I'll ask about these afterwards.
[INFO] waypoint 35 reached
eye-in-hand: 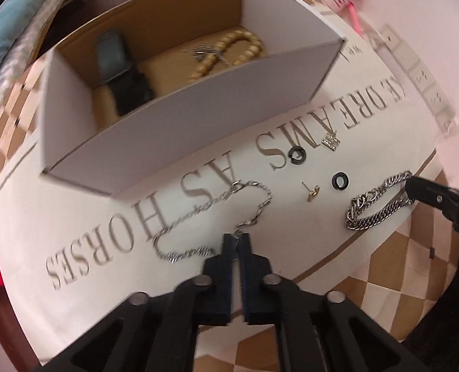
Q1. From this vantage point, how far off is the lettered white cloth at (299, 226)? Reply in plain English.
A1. The lettered white cloth at (299, 226) lies at roughly 13.9 cm from the camera.

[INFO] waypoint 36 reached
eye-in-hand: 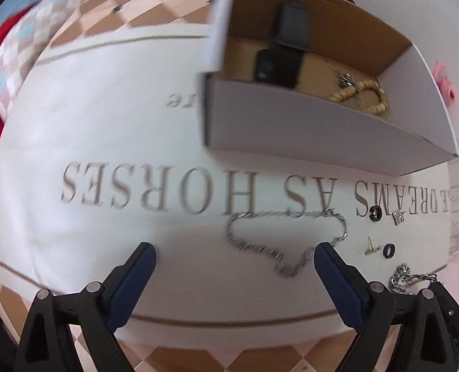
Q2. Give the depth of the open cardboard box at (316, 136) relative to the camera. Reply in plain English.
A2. The picture puts the open cardboard box at (316, 136) at a depth of 10.1 cm.

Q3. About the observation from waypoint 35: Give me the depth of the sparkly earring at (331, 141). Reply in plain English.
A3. Measured from the camera, the sparkly earring at (331, 141) is 15.1 cm away.

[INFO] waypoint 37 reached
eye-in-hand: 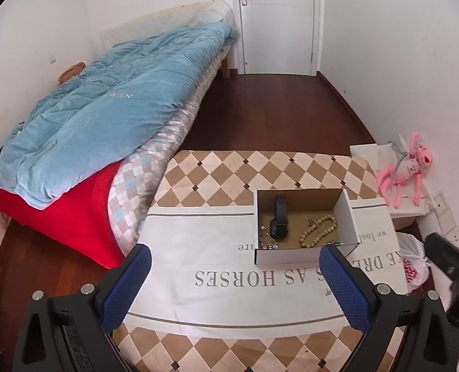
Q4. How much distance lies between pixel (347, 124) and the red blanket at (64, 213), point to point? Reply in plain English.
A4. Measured point to point, pixel (347, 124) and the red blanket at (64, 213) are 181.8 cm apart.

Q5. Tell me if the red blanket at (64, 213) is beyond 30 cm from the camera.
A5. Yes.

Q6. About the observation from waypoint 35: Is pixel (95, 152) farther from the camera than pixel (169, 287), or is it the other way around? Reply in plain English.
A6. Between pixel (95, 152) and pixel (169, 287), the object deeper in the scene is pixel (169, 287).

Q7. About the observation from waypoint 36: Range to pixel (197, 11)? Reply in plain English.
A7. As far as I can tell, pixel (197, 11) is 16.0 cm from the camera.

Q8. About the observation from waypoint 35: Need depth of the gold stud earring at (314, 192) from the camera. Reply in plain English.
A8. Relative to the camera, the gold stud earring at (314, 192) sits at a depth of 14.3 cm.

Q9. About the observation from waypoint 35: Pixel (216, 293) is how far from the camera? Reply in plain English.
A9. The camera is separated from pixel (216, 293) by 7.4 cm.

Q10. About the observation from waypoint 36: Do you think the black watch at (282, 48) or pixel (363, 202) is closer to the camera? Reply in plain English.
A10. In the depth comparison of the black watch at (282, 48) and pixel (363, 202), the closer one is the black watch at (282, 48).

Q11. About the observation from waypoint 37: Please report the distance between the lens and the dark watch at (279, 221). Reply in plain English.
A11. The dark watch at (279, 221) sits 35.9 cm from the camera.

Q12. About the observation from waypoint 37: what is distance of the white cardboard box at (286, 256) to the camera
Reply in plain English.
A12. The camera is separated from the white cardboard box at (286, 256) by 32.2 cm.

